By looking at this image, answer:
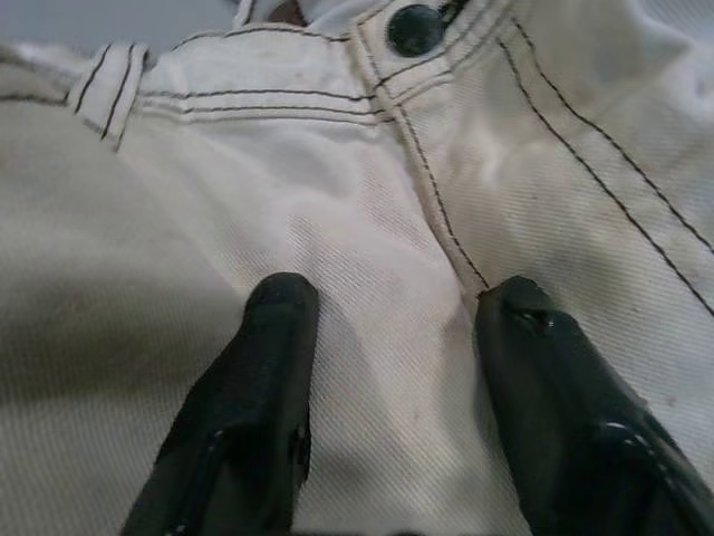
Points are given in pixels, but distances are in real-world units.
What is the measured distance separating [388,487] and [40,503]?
52 mm

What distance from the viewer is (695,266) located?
0.081m

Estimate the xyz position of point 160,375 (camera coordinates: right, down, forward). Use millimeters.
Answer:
(-34, 18, 75)

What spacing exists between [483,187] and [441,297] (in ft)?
0.090

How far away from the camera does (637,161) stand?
90 millimetres

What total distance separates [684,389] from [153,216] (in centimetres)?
10.7

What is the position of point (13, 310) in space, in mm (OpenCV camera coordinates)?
(-53, 6, 68)

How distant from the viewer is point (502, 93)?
0.373 feet

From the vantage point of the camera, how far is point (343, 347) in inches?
3.60

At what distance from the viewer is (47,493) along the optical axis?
0.063 meters

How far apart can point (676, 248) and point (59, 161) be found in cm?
11.8

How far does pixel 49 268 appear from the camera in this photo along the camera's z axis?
2.80 inches

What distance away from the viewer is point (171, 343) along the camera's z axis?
0.257 feet

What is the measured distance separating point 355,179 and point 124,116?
5.9cm

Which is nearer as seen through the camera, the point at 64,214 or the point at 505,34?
the point at 64,214

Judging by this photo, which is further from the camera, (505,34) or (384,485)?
(505,34)

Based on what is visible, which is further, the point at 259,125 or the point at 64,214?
the point at 259,125

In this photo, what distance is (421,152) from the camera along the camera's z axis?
117mm

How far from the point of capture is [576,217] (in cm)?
9.1

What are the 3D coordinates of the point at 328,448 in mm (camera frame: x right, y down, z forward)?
(-6, 32, 81)

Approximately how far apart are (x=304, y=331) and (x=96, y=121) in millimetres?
76
